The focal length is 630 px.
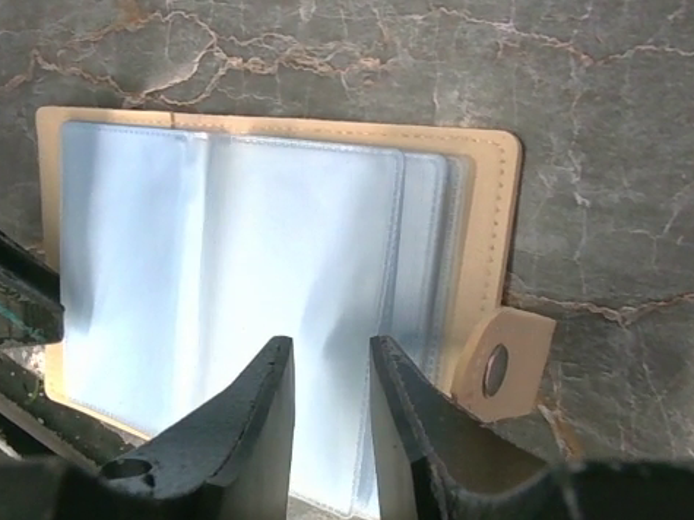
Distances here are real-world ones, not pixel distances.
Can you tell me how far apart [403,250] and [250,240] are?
0.148 ft

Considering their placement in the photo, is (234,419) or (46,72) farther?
(46,72)

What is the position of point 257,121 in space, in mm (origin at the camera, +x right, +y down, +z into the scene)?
(-25, -39, 178)

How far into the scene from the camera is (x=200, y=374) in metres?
0.19

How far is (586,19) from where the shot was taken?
0.458 feet

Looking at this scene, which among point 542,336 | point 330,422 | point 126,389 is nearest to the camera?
point 542,336

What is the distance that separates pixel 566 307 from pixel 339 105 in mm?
77

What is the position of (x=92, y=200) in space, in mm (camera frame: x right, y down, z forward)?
(-81, -19, 201)

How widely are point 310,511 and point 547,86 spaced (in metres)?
0.13

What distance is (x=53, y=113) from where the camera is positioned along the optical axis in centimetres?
21.5

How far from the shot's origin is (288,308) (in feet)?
0.56

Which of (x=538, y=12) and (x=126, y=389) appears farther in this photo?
(x=126, y=389)

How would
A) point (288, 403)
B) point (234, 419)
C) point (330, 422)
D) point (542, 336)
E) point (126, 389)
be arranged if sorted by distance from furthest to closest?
point (126, 389), point (330, 422), point (542, 336), point (288, 403), point (234, 419)

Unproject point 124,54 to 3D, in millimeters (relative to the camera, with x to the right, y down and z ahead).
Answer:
(-70, -65, 200)

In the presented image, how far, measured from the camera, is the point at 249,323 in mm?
177

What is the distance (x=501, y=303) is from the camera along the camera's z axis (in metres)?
0.15

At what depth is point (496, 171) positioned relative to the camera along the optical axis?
0.15 metres

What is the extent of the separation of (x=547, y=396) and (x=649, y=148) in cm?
6.0

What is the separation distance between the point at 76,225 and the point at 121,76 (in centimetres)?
5.0

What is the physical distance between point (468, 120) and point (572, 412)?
73 mm

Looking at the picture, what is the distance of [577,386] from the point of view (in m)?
0.15

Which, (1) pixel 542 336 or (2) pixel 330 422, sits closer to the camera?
(1) pixel 542 336

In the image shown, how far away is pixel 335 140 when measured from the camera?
0.17 meters
